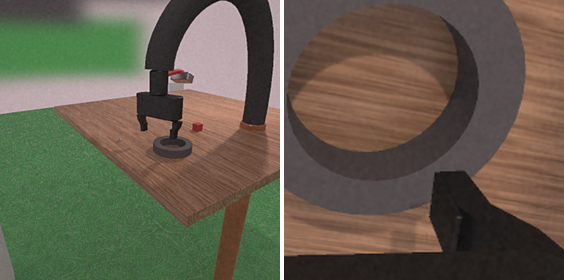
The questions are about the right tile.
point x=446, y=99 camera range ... 21.4 cm
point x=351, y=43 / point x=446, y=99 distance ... 5.2 cm
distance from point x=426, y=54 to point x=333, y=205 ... 7.7 cm
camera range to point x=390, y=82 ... 20.2 cm
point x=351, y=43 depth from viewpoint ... 18.8 cm
